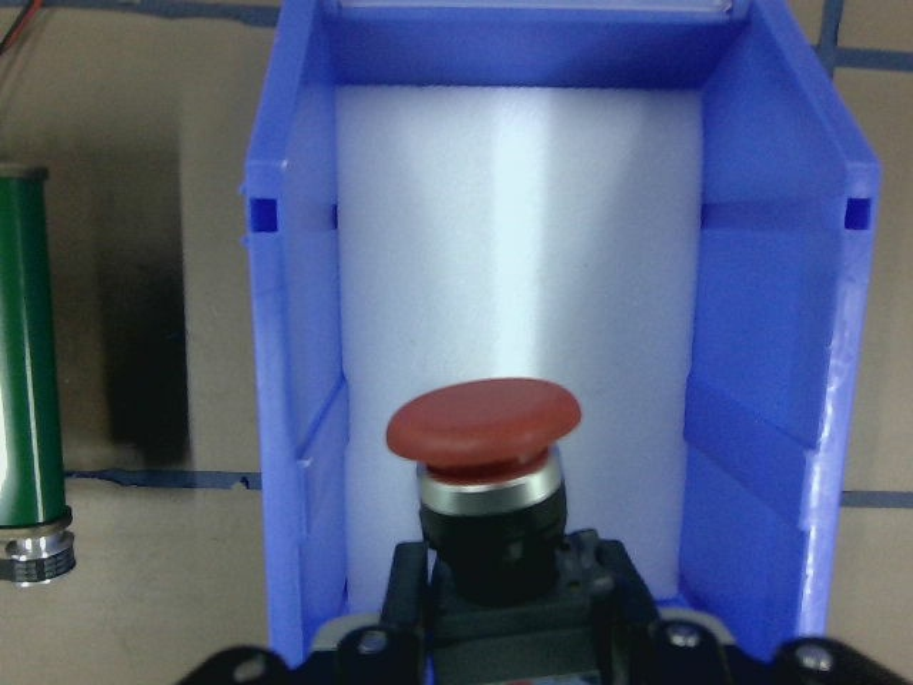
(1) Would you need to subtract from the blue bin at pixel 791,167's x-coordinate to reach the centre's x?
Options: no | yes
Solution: yes
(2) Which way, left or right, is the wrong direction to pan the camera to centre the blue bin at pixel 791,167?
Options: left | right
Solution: left
